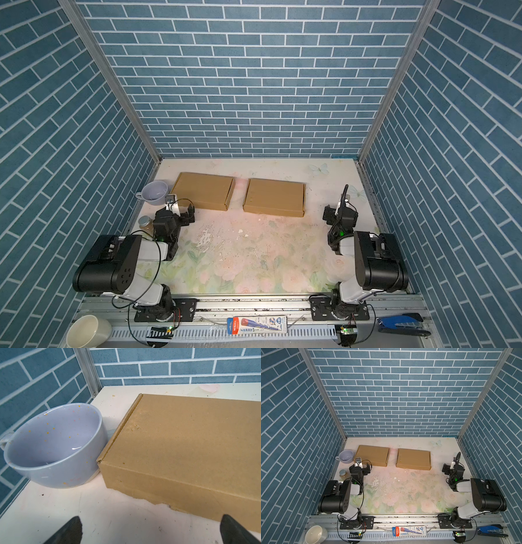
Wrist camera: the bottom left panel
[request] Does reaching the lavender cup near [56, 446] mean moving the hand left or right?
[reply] left
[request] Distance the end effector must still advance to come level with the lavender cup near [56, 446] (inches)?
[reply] 5.6
